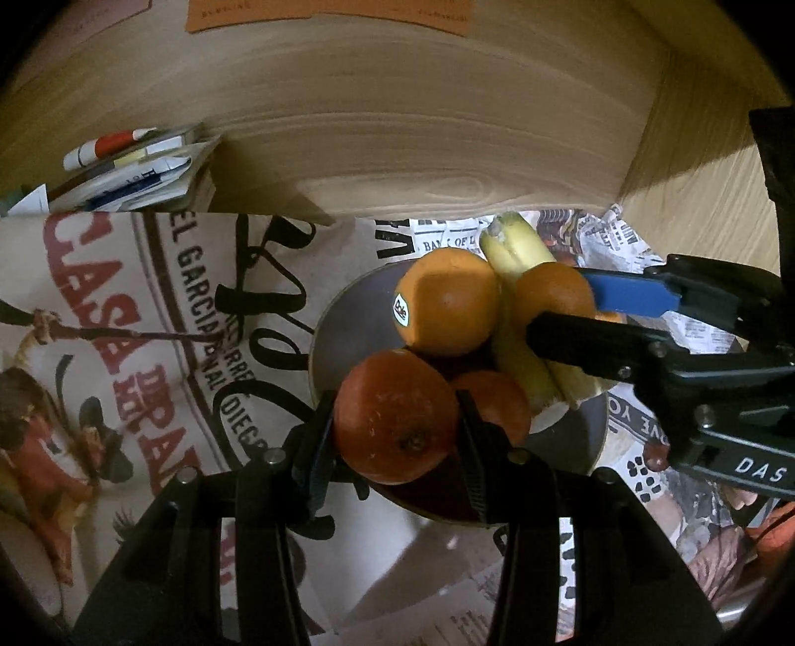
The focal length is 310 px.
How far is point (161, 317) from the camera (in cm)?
11.7
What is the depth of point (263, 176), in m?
0.20
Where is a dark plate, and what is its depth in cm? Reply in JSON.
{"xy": [354, 328], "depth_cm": 19.2}
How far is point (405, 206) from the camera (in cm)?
27.0
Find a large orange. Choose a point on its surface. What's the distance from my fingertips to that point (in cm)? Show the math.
Where the fingertips would meet: pixel (397, 400), depth: about 13.1 cm
Large orange: pixel (445, 303), depth: about 15.4 cm
Forward = object depth - fingertip depth = 15.4 - 13.1 = 2.3 cm
Right of the fingertips: about 2.5 cm
Down from the fingertips: about -4.3 cm
Distance = sqrt(forward^2 + right^2 + down^2) = sqrt(2.3^2 + 2.5^2 + (-4.3)^2) = 5.5 cm
